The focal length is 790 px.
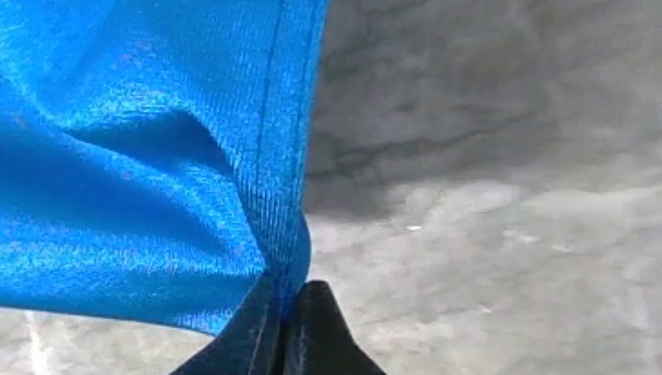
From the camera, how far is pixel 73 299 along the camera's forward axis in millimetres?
186

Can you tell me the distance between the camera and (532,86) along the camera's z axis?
152 millimetres

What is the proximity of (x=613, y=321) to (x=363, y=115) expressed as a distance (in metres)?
0.072

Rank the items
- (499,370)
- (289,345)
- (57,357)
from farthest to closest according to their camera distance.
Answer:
1. (57,357)
2. (499,370)
3. (289,345)

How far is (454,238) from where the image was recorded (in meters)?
0.173

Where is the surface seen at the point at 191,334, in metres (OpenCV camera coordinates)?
(-0.037, 0.039, 0.207)

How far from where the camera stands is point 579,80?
0.150 meters

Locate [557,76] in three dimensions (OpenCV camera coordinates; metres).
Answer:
(0.043, -0.021, 0.150)

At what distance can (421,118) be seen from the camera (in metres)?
0.161

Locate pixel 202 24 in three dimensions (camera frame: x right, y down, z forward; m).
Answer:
(-0.025, -0.031, 0.150)

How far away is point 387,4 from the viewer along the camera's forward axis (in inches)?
5.97

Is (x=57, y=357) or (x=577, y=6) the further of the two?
(x=57, y=357)

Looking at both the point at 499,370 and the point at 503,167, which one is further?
the point at 499,370

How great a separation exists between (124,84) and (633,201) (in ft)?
0.343

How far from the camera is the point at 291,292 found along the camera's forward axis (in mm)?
134

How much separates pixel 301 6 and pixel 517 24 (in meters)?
0.041

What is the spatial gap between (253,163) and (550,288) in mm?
72

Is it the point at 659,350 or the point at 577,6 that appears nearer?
the point at 577,6

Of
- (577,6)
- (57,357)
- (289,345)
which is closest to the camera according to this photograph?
(289,345)

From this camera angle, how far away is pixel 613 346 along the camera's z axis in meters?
0.177

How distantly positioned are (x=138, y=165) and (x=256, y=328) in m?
0.065

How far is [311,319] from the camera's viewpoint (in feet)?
0.380

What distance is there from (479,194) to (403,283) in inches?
1.18
